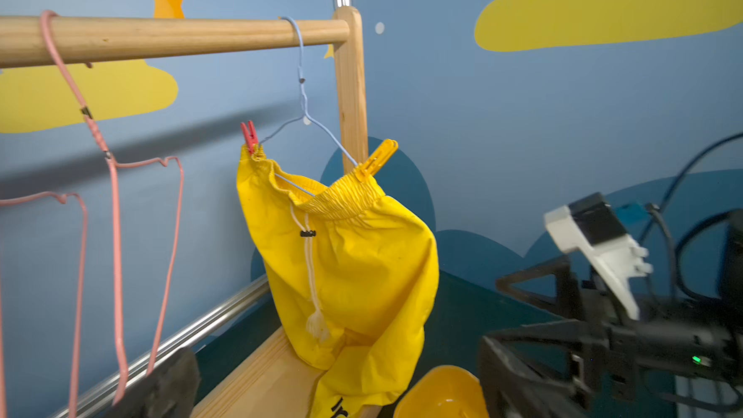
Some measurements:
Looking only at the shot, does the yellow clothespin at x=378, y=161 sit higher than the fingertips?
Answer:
Yes.
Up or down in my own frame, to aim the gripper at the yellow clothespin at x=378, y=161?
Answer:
Move down.
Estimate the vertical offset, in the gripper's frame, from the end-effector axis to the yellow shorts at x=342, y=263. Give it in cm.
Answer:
Move the gripper 17.0 centimetres down.
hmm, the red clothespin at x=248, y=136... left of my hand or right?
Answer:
It's left for the red clothespin at x=248, y=136.
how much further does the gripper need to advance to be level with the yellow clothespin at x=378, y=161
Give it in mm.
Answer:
About 234 millimetres.
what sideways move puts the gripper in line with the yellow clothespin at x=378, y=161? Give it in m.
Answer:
Maybe 0.049 metres right.
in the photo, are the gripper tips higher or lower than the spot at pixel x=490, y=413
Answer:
In the photo, the gripper tips appear higher than the spot at pixel x=490, y=413.
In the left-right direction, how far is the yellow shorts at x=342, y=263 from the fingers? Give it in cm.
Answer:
I'd say 1.0 centimetres right.
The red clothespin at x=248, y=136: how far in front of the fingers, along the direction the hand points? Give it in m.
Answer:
Approx. 0.384 metres.
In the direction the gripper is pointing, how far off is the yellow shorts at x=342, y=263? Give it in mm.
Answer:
That'd be 237 millimetres.
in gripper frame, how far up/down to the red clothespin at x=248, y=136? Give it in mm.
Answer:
You'd move 49 millimetres down.
